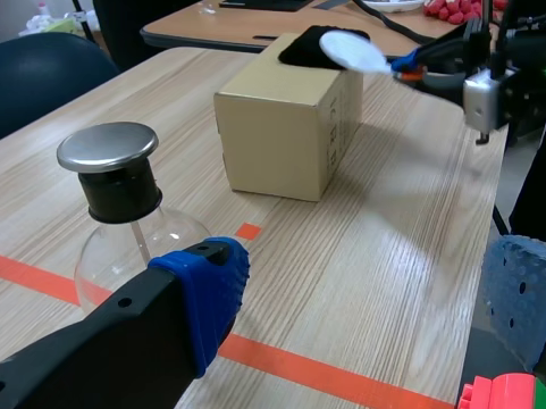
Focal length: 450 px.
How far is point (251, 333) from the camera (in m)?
0.325
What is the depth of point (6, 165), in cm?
50.7
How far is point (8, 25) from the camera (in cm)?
224.1
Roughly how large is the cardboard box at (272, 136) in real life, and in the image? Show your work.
Actual size ≈ 13.4 cm
Edges: (244, 189), (310, 68)
Size in the image = √((310 − 244)² + (189 − 68)²) = 138 px
